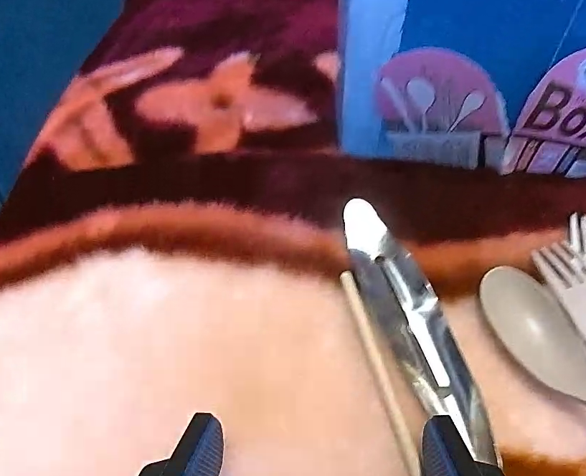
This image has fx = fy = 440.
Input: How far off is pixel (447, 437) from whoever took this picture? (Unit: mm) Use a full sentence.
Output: The distance from the camera to pixel (447, 437) is 94 millimeters.
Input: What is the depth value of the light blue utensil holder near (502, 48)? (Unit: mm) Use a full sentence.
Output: The z-distance from the camera to the light blue utensil holder near (502, 48) is 145 millimeters.
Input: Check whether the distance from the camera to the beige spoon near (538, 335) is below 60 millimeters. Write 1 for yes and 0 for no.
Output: 0
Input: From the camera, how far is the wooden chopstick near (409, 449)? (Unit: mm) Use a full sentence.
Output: The camera is separated from the wooden chopstick near (409, 449) by 118 millimeters.
